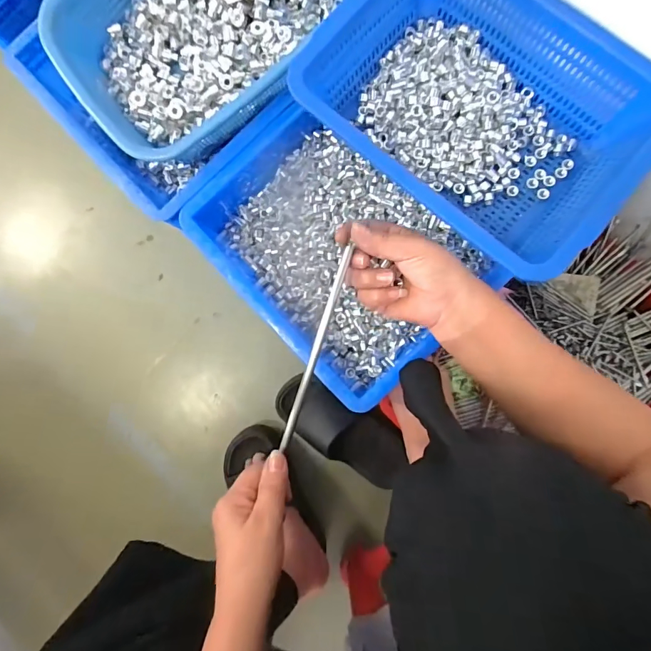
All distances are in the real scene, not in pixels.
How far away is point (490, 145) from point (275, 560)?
0.449 meters

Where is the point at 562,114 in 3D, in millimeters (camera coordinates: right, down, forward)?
(259, -232, 423)

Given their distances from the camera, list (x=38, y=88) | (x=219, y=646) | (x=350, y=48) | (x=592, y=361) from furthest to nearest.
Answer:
1. (x=592, y=361)
2. (x=38, y=88)
3. (x=350, y=48)
4. (x=219, y=646)

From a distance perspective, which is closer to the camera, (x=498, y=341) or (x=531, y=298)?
(x=498, y=341)

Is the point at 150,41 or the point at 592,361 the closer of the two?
the point at 150,41

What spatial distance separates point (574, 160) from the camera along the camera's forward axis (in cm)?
43.6

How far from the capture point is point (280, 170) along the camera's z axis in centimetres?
49.5

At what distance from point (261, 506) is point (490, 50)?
511mm

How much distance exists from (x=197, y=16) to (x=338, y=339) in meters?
0.423

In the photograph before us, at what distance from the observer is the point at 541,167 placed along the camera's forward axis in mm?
440

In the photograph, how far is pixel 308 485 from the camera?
29.26 inches

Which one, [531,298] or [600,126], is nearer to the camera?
[600,126]

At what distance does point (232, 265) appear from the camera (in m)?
0.470

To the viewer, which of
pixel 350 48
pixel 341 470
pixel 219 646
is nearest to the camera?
pixel 219 646

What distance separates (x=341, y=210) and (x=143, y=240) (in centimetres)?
49.5

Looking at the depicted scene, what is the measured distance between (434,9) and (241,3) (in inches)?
8.75

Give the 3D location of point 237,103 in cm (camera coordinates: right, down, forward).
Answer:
(-9.5, -24.4, 43.2)

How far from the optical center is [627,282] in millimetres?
551

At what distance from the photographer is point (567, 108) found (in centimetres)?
41.5

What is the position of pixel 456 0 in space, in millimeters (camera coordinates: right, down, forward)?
(140, -347, 407)

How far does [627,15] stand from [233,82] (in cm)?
81.2

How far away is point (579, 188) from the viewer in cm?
40.4

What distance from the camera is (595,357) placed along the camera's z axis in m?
0.559
